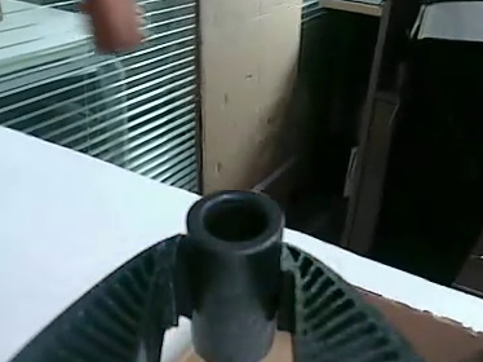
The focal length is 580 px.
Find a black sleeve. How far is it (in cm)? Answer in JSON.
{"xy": [235, 273], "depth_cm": 12.0}
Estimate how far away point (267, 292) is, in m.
0.127
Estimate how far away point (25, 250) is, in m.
0.453
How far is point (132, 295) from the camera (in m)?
0.110
